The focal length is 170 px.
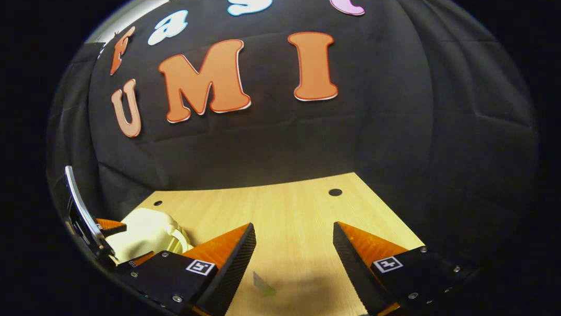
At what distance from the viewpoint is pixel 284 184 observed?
0.724 m

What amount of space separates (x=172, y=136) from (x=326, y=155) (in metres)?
0.663

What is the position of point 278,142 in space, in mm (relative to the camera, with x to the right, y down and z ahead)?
(-6, -68, 639)

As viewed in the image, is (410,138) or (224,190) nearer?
(410,138)

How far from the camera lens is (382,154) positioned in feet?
2.249

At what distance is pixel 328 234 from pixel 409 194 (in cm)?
53.3

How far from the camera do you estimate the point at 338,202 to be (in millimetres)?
541

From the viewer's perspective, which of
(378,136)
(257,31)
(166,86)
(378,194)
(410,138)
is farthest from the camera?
(378,194)

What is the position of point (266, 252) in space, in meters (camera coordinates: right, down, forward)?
(-0.040, 0.282, 0.374)

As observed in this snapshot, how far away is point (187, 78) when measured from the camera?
1.561 ft

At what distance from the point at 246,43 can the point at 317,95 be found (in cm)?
34.1

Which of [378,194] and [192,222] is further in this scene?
[378,194]

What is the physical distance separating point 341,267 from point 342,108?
1.950ft

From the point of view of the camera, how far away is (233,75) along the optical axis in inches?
19.52

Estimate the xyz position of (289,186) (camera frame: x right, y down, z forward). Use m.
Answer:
(0.040, 0.138, 0.708)

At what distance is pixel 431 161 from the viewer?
0.488 metres

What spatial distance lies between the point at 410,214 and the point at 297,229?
0.646 metres

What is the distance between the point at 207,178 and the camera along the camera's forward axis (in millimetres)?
705

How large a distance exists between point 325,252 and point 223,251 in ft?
1.138

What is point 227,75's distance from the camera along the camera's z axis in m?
0.492

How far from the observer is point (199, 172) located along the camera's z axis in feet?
2.254

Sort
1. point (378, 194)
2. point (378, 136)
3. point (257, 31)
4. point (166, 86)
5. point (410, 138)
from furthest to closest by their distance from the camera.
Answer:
point (378, 194) > point (378, 136) > point (410, 138) > point (166, 86) > point (257, 31)

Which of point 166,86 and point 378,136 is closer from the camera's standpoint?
point 166,86
